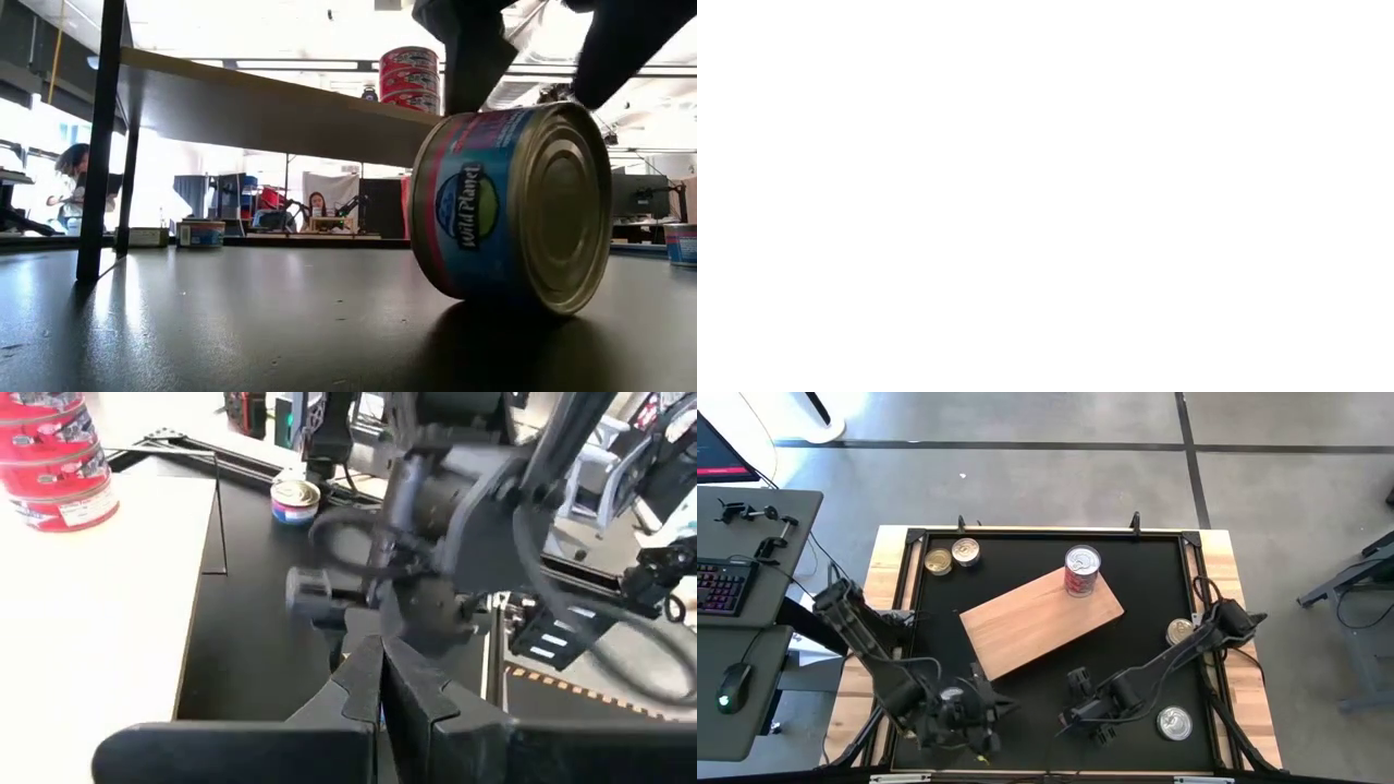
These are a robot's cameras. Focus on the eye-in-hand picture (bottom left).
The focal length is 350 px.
### What's the left-right separation from the fingertips to the red-label tin at (55, 453)? Answer in cm. Number only. Positive means right.
-24.5

### From the camera's perspective on the wrist, up or down to point at the red-label tin at (55, 453)?
up

### Distance the end effector must still advance to draw level with the red-label tin at (55, 453)? Answer in cm. Number only.
19.9

